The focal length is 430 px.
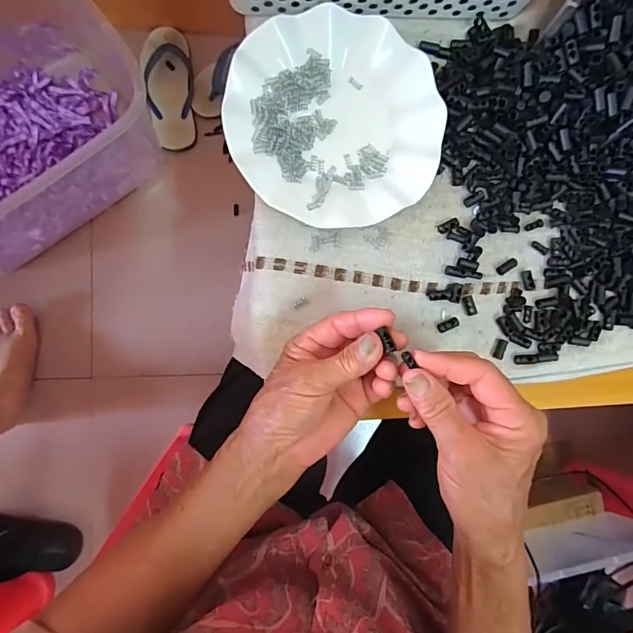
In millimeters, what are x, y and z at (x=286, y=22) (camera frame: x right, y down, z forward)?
(-25, -248, 357)

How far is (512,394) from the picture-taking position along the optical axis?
0.260 m

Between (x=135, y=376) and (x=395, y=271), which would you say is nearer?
(x=395, y=271)

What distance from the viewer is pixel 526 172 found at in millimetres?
378

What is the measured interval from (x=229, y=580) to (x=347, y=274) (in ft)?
0.887

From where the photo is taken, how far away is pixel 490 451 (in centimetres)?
25.7

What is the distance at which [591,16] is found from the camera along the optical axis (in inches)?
12.79

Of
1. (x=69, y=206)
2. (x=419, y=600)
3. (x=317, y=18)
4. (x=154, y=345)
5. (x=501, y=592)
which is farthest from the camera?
(x=154, y=345)

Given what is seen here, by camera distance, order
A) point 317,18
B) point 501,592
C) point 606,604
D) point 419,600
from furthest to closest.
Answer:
1. point 606,604
2. point 419,600
3. point 317,18
4. point 501,592

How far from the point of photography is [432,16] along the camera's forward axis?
0.379m

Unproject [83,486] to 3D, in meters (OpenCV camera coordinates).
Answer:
(-0.424, 0.309, 0.790)

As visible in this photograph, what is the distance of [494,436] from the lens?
263 mm

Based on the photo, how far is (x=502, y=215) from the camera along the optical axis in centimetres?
38.0

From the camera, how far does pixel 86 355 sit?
31.83 inches

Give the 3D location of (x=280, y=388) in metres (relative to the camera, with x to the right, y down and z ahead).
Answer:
(-0.025, 0.050, 0.296)

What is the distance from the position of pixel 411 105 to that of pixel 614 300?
26.0 cm

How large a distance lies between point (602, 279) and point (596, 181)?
0.296 ft

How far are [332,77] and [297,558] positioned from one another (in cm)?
41.9

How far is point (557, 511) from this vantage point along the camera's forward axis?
2.228ft

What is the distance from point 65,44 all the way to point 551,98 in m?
0.854

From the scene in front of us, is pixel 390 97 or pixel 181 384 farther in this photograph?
pixel 181 384

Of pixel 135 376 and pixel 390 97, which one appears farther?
pixel 135 376

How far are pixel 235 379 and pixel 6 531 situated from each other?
588 mm
